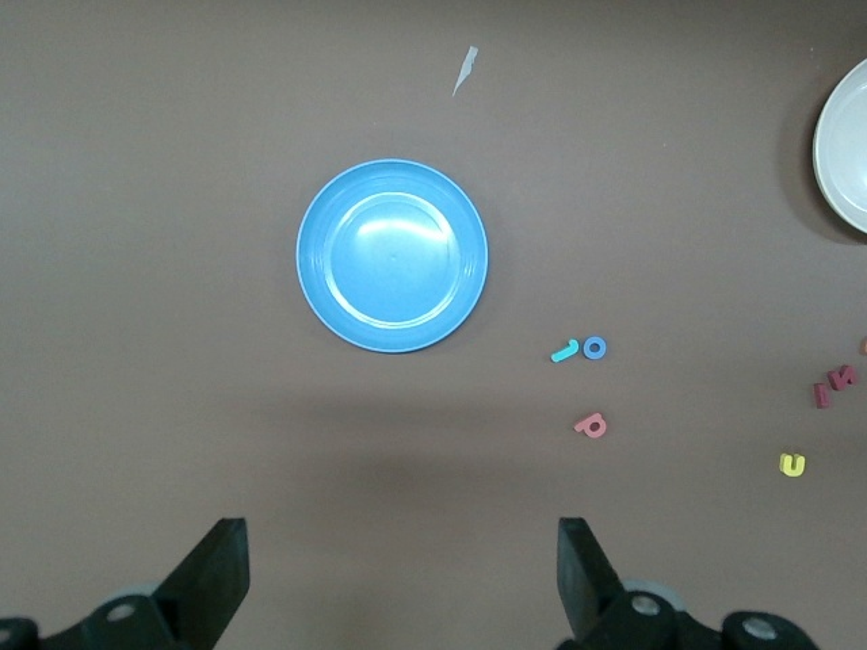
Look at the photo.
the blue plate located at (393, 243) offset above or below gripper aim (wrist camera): Up by 4.7 inches.
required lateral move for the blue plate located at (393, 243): Left.
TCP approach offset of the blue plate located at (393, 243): 15.9 inches.
